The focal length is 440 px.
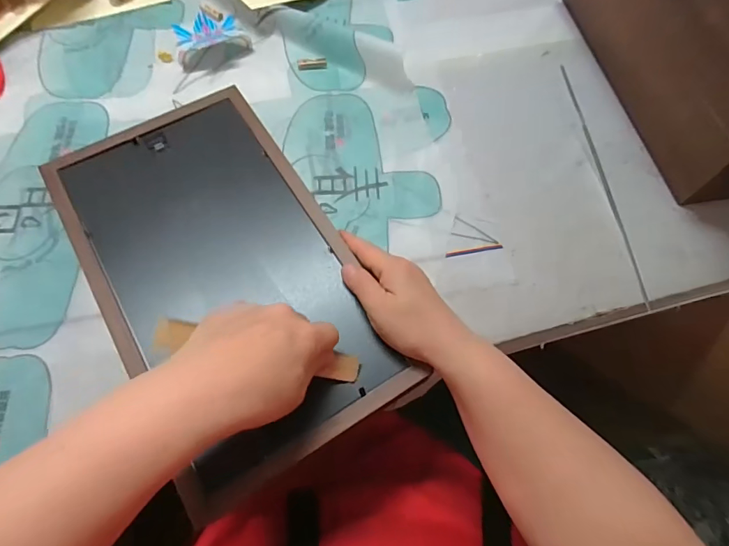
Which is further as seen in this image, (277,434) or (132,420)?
(277,434)

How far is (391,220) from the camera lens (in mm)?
448

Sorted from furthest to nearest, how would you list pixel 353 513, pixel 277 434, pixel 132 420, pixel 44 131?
1. pixel 44 131
2. pixel 353 513
3. pixel 277 434
4. pixel 132 420

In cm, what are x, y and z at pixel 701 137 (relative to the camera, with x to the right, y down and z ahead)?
(33.5, -13.4, 43.8)

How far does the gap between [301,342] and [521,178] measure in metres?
0.329

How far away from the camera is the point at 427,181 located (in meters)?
0.468

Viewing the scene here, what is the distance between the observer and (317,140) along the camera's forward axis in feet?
1.608

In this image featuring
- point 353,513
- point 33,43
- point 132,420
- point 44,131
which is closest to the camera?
point 132,420

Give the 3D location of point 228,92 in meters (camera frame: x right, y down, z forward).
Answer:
(-0.138, -0.184, 0.452)

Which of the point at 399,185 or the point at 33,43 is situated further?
the point at 33,43

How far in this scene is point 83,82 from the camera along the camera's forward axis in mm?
517

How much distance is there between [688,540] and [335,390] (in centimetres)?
25.1

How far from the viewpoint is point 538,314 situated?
411 millimetres

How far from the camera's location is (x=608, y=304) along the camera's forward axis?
0.410 metres

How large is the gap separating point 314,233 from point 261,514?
0.304 metres

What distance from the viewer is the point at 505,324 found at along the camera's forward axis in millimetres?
407

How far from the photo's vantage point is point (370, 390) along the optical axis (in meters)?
0.338

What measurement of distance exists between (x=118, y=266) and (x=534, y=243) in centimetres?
38.5

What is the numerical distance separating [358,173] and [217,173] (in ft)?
0.475

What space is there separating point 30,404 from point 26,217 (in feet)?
0.630

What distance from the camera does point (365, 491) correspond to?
1.516 ft

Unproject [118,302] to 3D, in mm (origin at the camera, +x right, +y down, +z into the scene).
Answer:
(-198, 24, 355)

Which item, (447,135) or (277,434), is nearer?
(277,434)
